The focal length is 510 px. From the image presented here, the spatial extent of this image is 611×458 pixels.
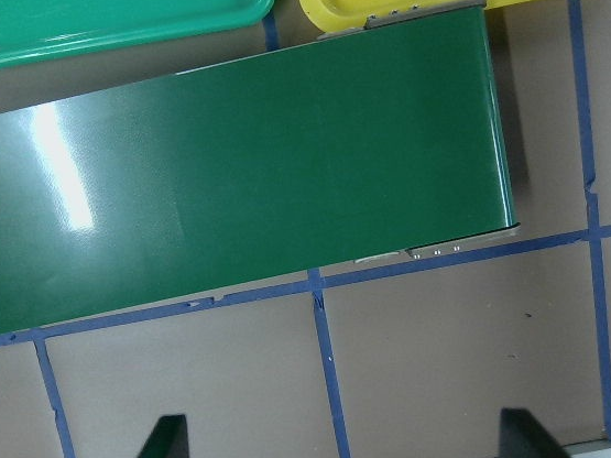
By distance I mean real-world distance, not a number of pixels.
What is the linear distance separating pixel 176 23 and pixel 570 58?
12.04 inches

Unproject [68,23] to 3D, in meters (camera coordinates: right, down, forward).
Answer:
(-0.184, -0.160, 0.400)

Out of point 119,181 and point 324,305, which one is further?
point 324,305

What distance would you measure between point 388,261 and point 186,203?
0.578ft

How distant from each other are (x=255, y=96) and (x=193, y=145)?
5.4 cm

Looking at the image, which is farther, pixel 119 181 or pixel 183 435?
pixel 119 181

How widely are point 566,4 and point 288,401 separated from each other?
39.5 centimetres

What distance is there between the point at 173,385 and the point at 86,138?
0.225 m

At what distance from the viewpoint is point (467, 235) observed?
1.157 ft

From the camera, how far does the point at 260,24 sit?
1.323 ft

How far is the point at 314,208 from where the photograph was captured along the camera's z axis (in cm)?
35.2

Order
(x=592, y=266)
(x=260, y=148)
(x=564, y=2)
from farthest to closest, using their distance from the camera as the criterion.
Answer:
1. (x=592, y=266)
2. (x=564, y=2)
3. (x=260, y=148)

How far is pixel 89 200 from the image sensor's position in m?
0.352

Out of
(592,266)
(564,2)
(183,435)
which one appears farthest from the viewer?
(592,266)

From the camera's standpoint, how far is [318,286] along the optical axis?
1.423 ft

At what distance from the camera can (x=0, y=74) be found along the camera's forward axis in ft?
1.336

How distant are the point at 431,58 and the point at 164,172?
193mm

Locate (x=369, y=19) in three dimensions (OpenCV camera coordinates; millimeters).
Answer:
(42, -137, 337)

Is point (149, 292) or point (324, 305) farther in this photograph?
point (324, 305)

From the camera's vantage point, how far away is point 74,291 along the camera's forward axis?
36.0 centimetres

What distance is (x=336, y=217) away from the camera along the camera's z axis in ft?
1.156

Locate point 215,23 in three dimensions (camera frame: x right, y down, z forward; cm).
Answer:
(-6.6, -15.1, 37.9)

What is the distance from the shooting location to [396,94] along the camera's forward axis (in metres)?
0.342
